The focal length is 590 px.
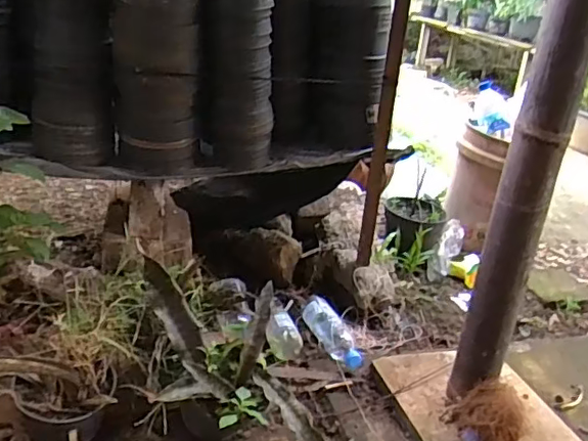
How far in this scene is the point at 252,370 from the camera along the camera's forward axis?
99.6cm

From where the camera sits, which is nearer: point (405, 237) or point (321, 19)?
point (321, 19)

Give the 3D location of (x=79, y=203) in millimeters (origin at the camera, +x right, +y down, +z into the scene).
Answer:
(-666, -54, 1833)

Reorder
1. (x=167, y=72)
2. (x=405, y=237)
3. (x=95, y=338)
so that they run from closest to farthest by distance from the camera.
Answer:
(x=95, y=338)
(x=167, y=72)
(x=405, y=237)

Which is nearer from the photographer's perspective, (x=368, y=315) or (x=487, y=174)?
(x=368, y=315)

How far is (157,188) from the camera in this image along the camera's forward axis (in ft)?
4.492

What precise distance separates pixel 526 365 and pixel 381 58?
0.772 meters

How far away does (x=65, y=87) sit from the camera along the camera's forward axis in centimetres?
118.4

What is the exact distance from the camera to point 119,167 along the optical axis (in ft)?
4.153

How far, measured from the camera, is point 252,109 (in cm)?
122.3

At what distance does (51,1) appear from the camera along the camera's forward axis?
1.118m

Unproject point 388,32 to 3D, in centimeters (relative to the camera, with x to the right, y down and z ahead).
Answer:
(20.3, -40.6, 125.6)

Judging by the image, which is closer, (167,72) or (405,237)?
(167,72)

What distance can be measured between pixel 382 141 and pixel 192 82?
442mm

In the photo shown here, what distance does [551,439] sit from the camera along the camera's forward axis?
3.609 feet

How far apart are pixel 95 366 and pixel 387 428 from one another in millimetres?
532

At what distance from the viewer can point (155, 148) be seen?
1.233 meters

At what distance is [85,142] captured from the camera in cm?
122.4

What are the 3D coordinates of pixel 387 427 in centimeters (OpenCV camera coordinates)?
(17.3, 38.3, 109.3)

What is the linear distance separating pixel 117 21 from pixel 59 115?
22.6 centimetres

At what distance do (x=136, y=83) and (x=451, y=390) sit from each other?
0.856 m

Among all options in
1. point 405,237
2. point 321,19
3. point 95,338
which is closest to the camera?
point 95,338

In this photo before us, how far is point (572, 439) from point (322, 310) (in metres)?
0.552
